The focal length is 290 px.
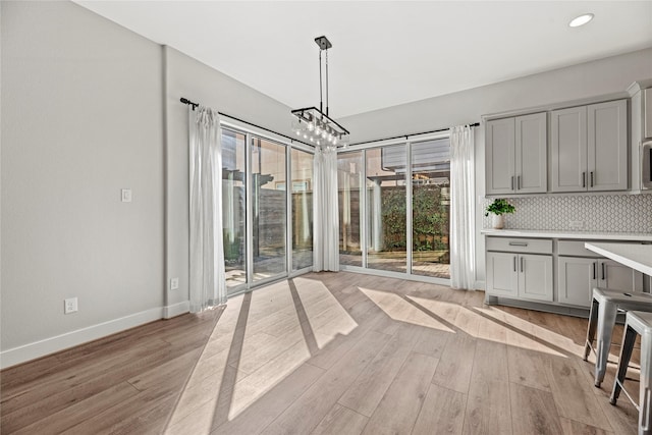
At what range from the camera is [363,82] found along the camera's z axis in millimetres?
3988

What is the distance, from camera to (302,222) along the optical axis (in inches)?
212

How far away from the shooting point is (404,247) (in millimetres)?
4988

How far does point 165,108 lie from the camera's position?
3.14m

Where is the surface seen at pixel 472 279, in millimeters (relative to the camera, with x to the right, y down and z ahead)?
(2109, 896, 4184)

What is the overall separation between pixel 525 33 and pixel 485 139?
4.01 feet

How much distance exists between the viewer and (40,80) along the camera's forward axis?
91.8 inches

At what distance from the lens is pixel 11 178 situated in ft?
7.18

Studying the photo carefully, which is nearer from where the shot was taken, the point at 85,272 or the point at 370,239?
the point at 85,272

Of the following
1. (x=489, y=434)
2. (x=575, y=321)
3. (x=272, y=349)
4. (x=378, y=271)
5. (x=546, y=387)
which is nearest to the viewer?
(x=489, y=434)

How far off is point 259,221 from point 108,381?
2.71m

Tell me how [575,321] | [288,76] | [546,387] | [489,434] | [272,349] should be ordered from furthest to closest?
[288,76], [575,321], [272,349], [546,387], [489,434]

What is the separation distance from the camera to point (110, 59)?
2740 mm

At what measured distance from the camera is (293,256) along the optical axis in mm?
5203

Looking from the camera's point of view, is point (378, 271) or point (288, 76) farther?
point (378, 271)

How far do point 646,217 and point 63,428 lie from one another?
5.45 meters

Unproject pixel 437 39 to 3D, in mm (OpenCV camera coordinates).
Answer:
(1161, -1855, 3018)

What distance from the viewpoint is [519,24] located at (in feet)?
9.17

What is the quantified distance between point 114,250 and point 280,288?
2.20m

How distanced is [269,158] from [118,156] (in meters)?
2.19

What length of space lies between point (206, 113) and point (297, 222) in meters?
2.46

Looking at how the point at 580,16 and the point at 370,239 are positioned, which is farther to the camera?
the point at 370,239

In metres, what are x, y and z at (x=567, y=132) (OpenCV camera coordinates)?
(2.80, -0.98, 3.36)
